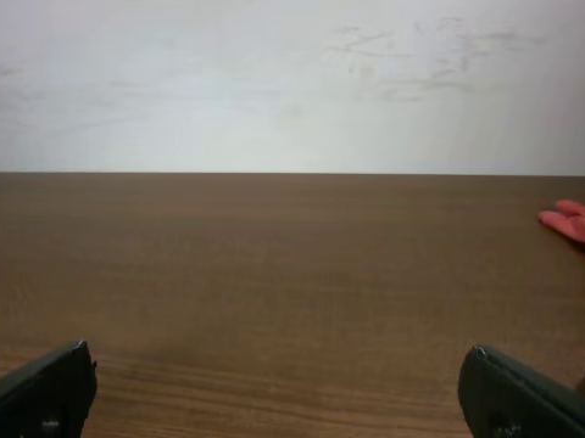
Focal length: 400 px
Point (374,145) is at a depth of 24 in.
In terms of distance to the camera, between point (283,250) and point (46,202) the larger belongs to point (46,202).
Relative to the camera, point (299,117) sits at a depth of 23 in.
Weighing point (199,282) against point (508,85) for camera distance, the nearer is point (199,282).
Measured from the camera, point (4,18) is 22 in away.
